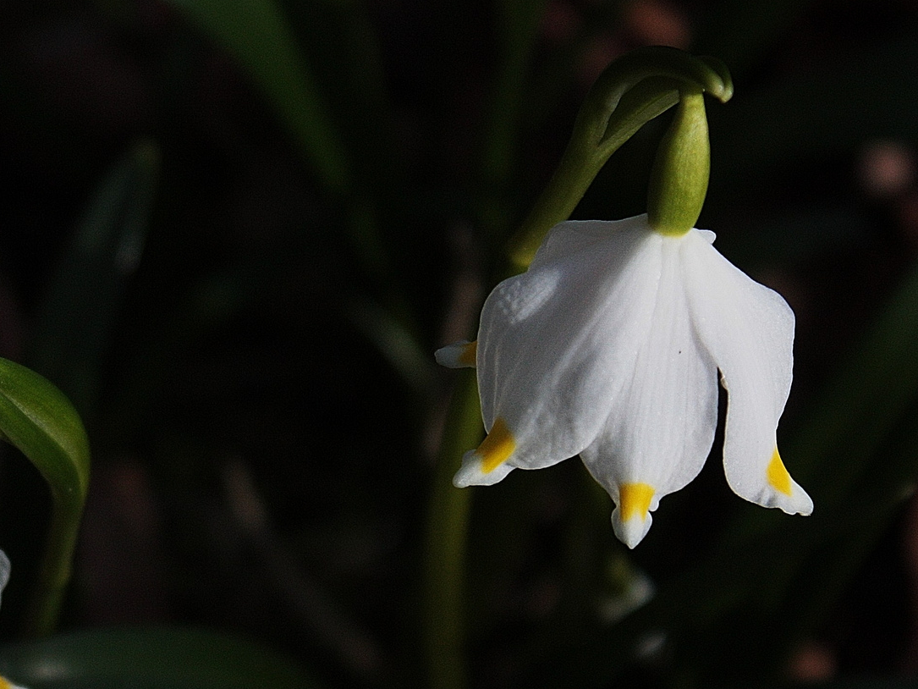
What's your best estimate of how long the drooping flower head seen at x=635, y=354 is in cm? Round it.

3 cm

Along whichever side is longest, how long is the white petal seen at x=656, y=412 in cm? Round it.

2 cm

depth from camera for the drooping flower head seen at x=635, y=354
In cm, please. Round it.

11 cm

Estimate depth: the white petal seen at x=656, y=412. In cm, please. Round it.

11 cm

